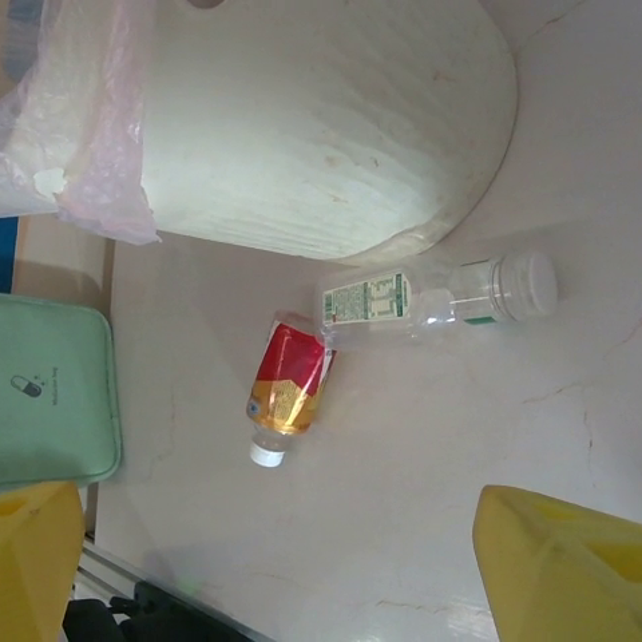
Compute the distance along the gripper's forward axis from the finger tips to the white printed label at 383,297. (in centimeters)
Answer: About 25.6cm, forward only.
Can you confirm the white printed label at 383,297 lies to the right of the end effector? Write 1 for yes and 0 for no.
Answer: 1
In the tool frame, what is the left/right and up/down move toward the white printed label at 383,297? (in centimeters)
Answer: It's 7.1cm right and 7.3cm down.
